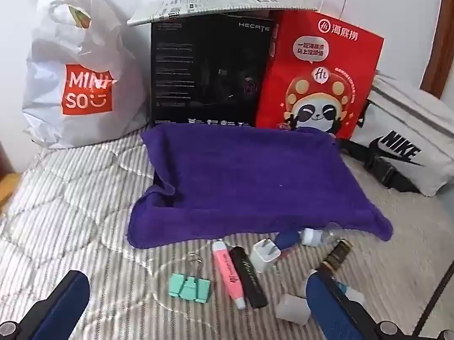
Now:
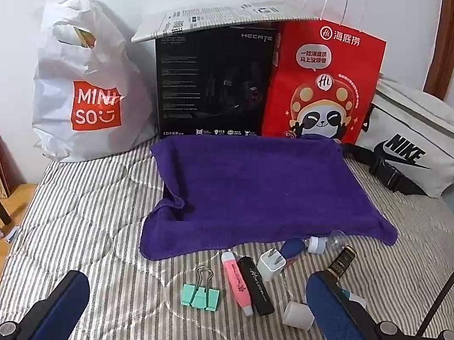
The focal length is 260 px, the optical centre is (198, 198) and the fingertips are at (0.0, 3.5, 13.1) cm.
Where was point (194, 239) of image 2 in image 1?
[185, 228]
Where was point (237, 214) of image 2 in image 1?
[228, 205]
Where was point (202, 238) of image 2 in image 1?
[193, 227]
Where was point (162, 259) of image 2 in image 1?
[150, 248]
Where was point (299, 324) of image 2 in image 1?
[293, 318]
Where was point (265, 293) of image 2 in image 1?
[258, 285]
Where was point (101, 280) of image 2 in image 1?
[85, 269]
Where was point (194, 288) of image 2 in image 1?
[183, 278]
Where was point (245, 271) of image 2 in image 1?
[237, 261]
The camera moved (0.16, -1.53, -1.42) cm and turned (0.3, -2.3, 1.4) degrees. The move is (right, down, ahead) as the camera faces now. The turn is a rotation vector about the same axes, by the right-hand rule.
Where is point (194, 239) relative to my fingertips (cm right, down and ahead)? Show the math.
In image 1: (185, 228)
Lens distortion: too large to triangulate
Estimated depth: about 32.8 cm
Right of the camera = (x - centre x) * depth / focal length = (194 - 198) * 32.8 / 260 = -0.5 cm
Down from the camera = (y - centre y) * depth / focal length = (239 - 198) * 32.8 / 260 = 5.2 cm
Offset = (right, down, depth) - fingertips = (-0.5, 5.2, 32.8) - (0.0, 3.5, 13.1) = (-0.5, 1.7, 19.7) cm
Between the fingers? no
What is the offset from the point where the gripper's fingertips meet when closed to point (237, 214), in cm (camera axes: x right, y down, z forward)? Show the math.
In image 1: (228, 205)
Lens distortion: small
Without the rotation = (228, 205) rotated by (-0.3, 2.3, -1.4) degrees = (239, 206)
Disparity in y = 206 - 214 = -8 px, too small to triangulate
Estimated depth: about 37.8 cm
Right of the camera = (x - centre x) * depth / focal length = (237 - 198) * 37.8 / 260 = 5.7 cm
Down from the camera = (y - centre y) * depth / focal length = (214 - 198) * 37.8 / 260 = 2.3 cm
Offset = (right, down, depth) - fingertips = (5.7, 2.3, 37.8) - (0.0, 3.5, 13.1) = (5.7, -1.2, 24.7) cm
Between the fingers? no
